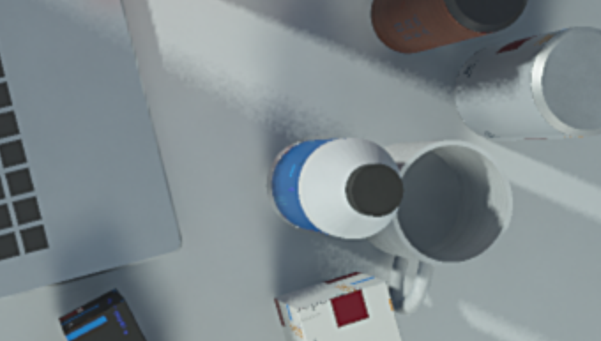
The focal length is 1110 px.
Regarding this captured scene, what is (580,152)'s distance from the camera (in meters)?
0.817

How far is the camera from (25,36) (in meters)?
0.702

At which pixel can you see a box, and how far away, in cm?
[340,327], 70.8 cm

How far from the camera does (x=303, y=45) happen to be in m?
0.763

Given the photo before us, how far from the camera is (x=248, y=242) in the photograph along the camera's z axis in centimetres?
75.4
